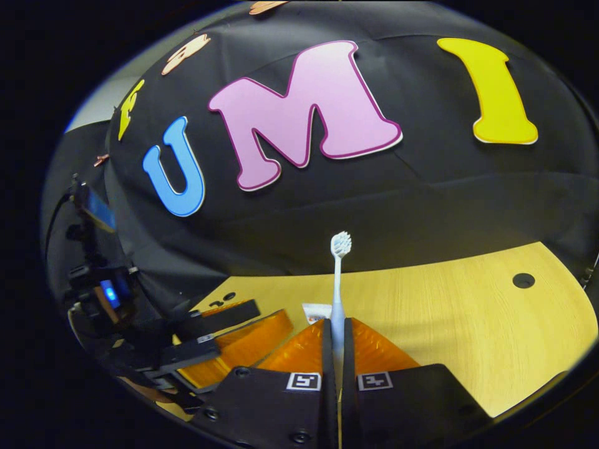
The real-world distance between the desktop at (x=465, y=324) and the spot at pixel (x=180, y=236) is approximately 88.3 centimeters.
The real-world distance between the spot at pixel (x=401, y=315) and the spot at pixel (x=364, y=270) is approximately 20.6 centimeters.
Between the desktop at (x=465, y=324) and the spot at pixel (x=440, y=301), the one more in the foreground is the desktop at (x=465, y=324).
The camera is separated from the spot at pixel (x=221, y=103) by 35.0 centimeters.
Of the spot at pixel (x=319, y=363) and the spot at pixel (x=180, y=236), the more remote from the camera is the spot at pixel (x=180, y=236).
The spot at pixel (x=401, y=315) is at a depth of 30.6 centimeters.
